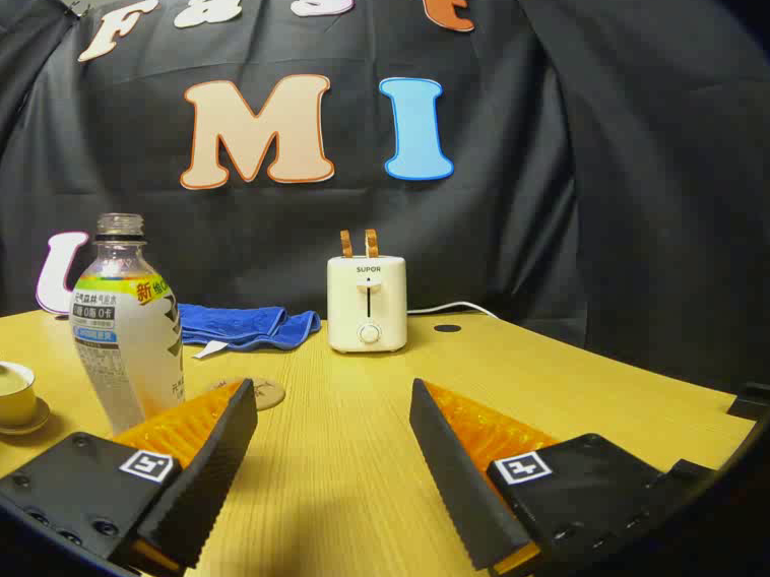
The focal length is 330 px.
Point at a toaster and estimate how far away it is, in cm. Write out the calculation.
Position in the image: (368, 303)
Edge pixels: (326, 291), (406, 291)
Size in pixels = 406 − 326 = 80 px
Physical size ≈ 13.4 cm
Distance from the camera = focal length × physical size ÷ size in pixels = 330 × 13.4 ÷ 80 = 55.3 cm
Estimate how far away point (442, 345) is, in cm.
54.6
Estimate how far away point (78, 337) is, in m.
0.12
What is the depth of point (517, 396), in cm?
31.0
